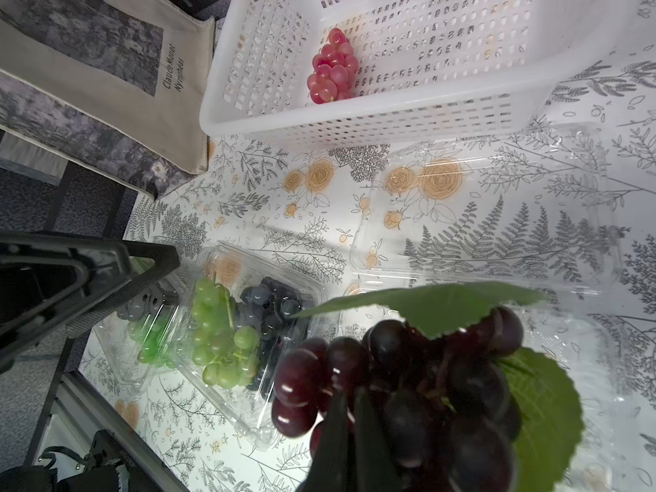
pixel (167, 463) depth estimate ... 36.4 cm
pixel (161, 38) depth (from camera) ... 51.4 cm
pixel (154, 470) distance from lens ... 37.8 cm
